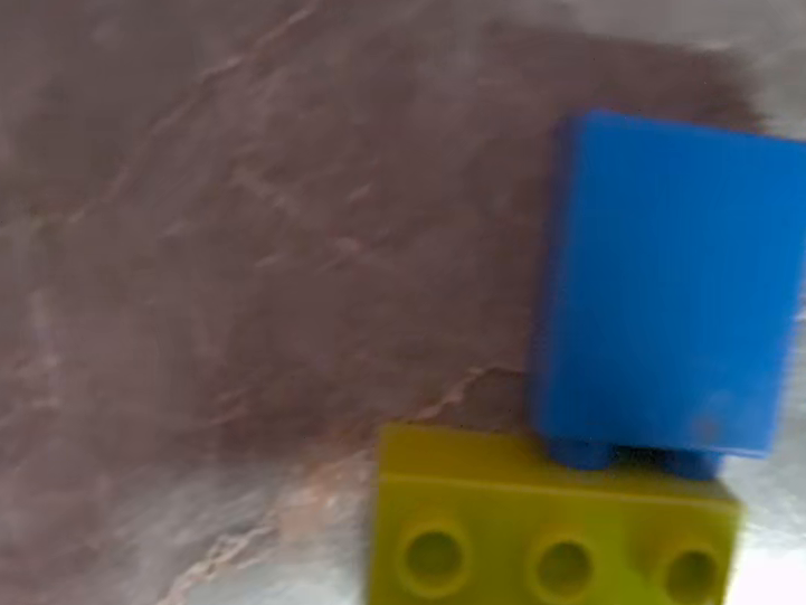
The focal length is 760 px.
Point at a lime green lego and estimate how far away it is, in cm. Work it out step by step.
Pixel: (548, 575)
Opposite edges: (371, 567), (722, 598)
Span in the image = sqrt((722 - 371)^2 + (598 - 567)^2) = 352 px
Physical span ≈ 4.4 cm
Distance = focal length * physical span / span in the image = 760 * 4.4 / 352 = 9.5 cm
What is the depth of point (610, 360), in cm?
9.5
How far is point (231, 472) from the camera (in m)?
0.111
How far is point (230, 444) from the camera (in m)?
0.110
